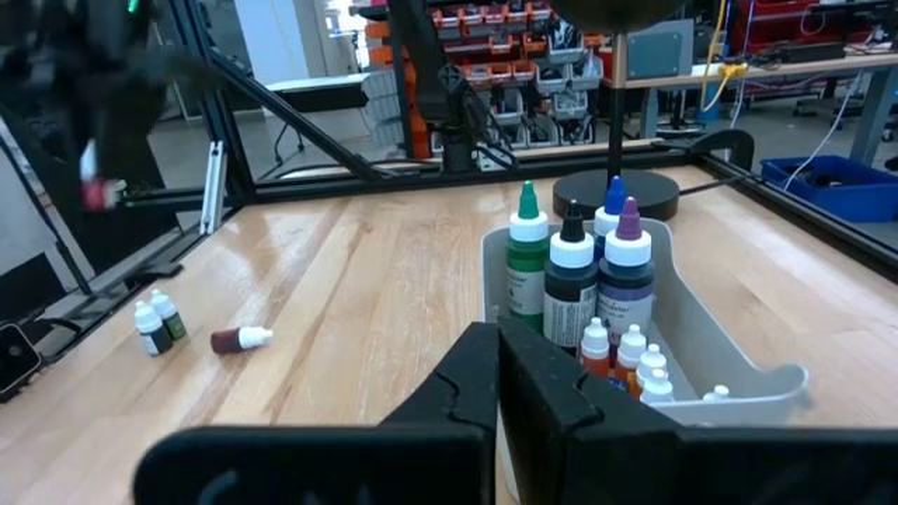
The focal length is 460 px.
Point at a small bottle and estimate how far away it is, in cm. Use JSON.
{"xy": [163, 306], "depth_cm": 39.5}
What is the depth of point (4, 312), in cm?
186.5
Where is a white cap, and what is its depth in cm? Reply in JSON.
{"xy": [594, 344], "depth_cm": 29.2}
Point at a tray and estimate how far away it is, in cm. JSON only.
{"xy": [709, 362], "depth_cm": 26.7}
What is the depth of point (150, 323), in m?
0.381
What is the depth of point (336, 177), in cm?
75.5
